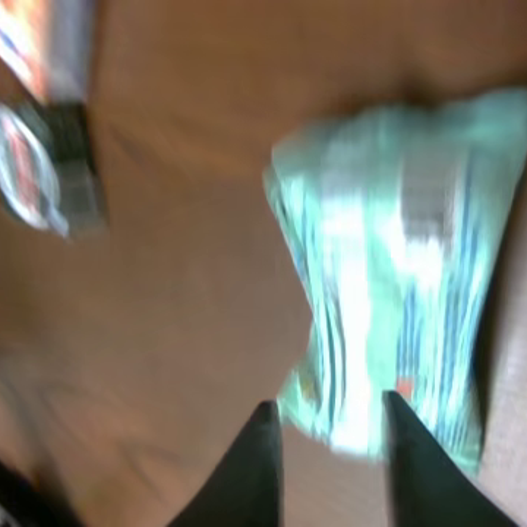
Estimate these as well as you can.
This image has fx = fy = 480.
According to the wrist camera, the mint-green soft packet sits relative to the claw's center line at 3.7 cm up.
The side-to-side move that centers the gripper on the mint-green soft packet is 2.0 cm right.
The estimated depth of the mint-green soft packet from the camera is 13.0 cm.
